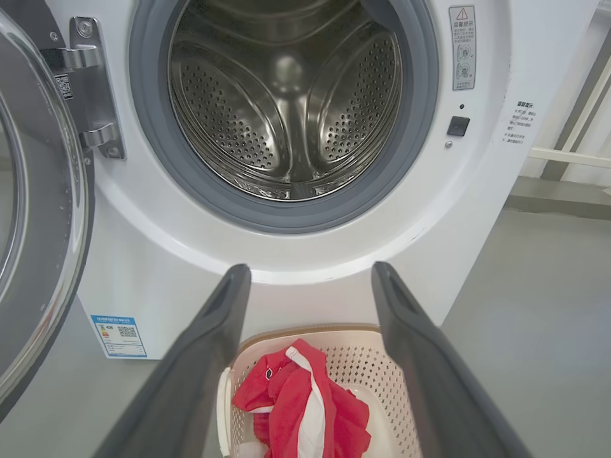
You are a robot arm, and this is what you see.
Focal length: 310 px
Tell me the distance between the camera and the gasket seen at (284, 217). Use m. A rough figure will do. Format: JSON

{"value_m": 0.44}

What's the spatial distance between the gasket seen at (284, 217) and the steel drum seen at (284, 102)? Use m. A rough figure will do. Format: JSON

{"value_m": 0.37}

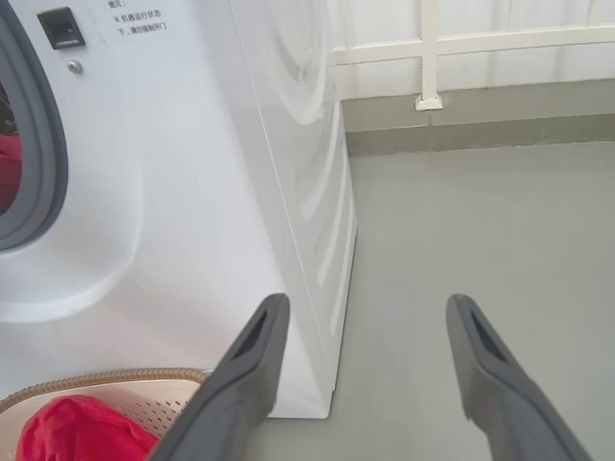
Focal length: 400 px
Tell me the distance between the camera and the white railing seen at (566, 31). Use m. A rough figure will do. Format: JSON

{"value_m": 1.04}

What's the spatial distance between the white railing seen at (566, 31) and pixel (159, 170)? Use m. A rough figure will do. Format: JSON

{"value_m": 1.19}

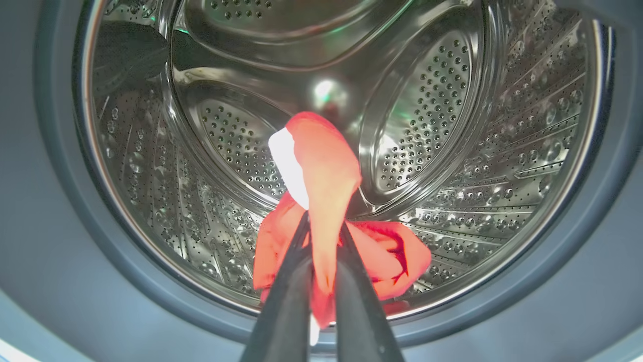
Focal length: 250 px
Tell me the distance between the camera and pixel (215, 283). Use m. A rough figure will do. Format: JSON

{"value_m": 0.24}

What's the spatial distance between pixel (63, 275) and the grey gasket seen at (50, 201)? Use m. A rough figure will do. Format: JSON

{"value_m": 0.05}

